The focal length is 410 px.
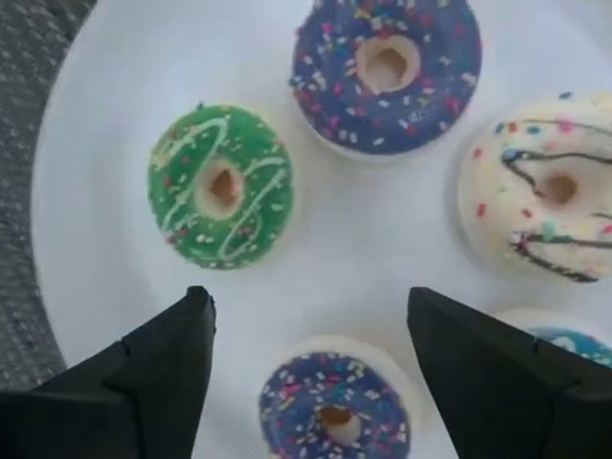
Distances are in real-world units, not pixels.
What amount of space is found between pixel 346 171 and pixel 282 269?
0.123 ft

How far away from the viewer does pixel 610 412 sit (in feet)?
0.174

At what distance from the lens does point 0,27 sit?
0.142 meters

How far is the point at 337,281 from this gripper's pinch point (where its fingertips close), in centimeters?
2.5

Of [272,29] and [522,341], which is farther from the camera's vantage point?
[272,29]

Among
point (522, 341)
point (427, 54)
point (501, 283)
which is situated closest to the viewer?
point (522, 341)

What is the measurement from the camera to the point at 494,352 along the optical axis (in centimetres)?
7.4

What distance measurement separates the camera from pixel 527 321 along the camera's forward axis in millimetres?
120

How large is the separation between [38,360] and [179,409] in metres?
0.122

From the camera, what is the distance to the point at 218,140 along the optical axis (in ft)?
0.378

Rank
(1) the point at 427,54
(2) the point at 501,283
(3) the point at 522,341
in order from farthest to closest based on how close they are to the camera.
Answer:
(2) the point at 501,283, (1) the point at 427,54, (3) the point at 522,341

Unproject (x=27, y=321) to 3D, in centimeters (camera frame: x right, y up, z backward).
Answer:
(-11.3, -3.8, -15.9)

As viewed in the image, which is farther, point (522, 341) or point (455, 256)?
point (455, 256)

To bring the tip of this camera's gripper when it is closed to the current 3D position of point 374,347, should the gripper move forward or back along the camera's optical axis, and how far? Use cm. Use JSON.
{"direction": "forward", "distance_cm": 2.4}

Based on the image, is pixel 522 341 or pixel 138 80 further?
pixel 138 80

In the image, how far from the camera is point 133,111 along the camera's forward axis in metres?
0.127

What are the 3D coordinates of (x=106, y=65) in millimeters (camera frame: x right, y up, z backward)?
(-58, 48, -116)

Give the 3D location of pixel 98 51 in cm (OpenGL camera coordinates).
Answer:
(-6.0, 5.1, -11.5)

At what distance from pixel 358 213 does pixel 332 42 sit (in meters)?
0.049

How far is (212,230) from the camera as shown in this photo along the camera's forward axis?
11.9 centimetres

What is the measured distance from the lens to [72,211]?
0.414 feet

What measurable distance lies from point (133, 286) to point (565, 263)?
0.129 meters

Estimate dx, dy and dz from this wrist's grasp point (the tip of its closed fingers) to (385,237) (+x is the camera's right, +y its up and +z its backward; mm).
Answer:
(22, 17, -20)

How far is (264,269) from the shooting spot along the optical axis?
0.448 feet

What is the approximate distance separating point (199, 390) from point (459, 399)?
2.14 inches

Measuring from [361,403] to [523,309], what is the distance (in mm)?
55

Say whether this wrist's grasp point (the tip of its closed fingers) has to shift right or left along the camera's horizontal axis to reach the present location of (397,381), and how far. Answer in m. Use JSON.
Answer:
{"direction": "right", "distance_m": 0.025}
